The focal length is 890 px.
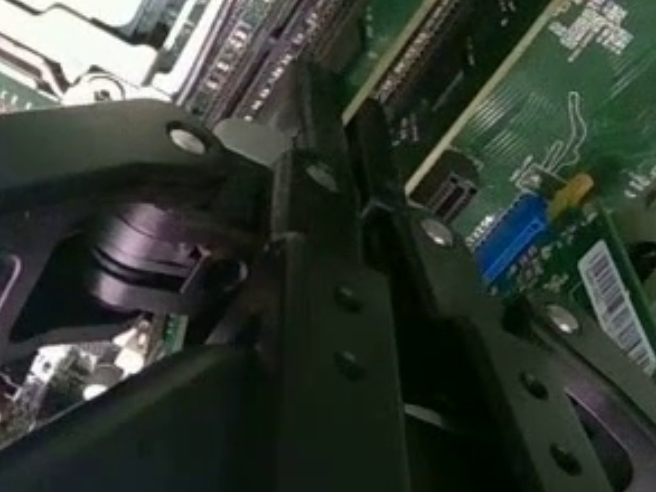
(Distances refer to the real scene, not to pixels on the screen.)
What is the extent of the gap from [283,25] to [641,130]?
0.252ft

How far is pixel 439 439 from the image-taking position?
0.096 m

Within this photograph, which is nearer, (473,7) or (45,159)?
(45,159)

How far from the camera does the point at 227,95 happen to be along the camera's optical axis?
18.1 cm

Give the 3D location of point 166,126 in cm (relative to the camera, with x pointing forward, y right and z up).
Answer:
(11.7, -2.2, 1.6)

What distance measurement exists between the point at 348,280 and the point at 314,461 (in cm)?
3.1

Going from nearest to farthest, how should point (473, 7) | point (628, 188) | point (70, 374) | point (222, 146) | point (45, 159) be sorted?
point (45, 159)
point (222, 146)
point (473, 7)
point (628, 188)
point (70, 374)

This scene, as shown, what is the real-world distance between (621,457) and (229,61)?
0.106 metres

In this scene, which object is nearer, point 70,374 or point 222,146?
point 222,146

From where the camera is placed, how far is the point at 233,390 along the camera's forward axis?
0.086m

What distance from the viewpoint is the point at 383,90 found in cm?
17.6

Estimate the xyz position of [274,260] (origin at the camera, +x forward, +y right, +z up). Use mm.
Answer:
(102, -6, -2)

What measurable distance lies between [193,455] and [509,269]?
12.6 centimetres

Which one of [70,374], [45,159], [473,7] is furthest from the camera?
[70,374]

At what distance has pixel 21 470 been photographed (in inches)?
2.69

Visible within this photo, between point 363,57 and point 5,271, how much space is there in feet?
0.284

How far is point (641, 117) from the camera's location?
184 millimetres

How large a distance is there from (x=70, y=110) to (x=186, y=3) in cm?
6.7

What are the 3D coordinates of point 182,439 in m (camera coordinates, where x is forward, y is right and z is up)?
(0.078, -0.013, -0.017)

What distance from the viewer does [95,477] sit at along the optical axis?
7.1 cm

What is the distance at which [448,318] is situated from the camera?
10.9 centimetres

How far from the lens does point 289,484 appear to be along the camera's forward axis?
70 mm

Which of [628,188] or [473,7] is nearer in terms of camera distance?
[473,7]
